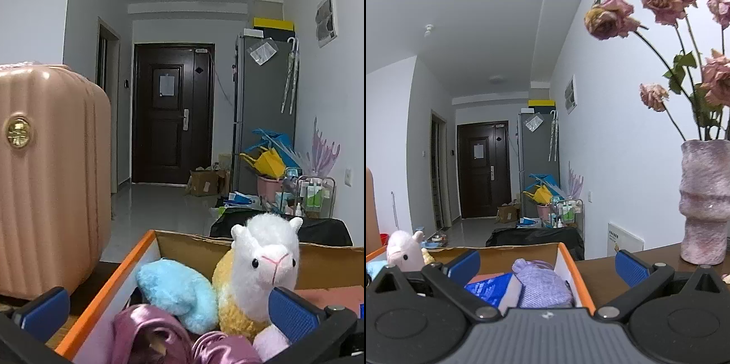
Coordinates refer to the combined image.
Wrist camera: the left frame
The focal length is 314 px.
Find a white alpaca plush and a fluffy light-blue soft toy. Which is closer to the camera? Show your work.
White alpaca plush: pixel (264, 263), depth ≈ 19.7 cm
Fluffy light-blue soft toy: pixel (178, 294), depth ≈ 24.3 cm
Depths: 19.7 < 24.3
Closer: white alpaca plush
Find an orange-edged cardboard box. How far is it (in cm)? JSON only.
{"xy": [107, 290], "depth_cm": 20.9}
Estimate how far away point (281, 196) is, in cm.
208.1
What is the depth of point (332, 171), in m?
1.737
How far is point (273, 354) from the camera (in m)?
0.178
